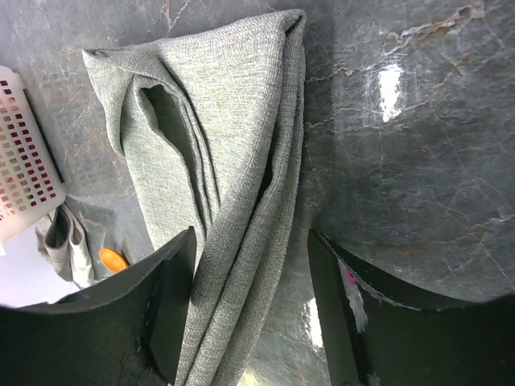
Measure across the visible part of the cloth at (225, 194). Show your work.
Real size: about 14.4 cm
Edge pixels: (193, 35), (255, 342)
Apparent size = sqrt((255 - 193)^2 + (342 - 35)^2) = 313 px
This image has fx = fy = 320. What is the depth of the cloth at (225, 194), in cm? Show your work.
Depth = focal length * real size / apparent size = 320 * 14.4 / 313 = 14.7 cm
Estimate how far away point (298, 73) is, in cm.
11.3
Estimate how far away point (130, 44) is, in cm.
19.9
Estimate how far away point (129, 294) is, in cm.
7.7
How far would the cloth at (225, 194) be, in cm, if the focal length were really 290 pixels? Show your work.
Depth = focal length * real size / apparent size = 290 * 14.4 / 313 = 13.3 cm
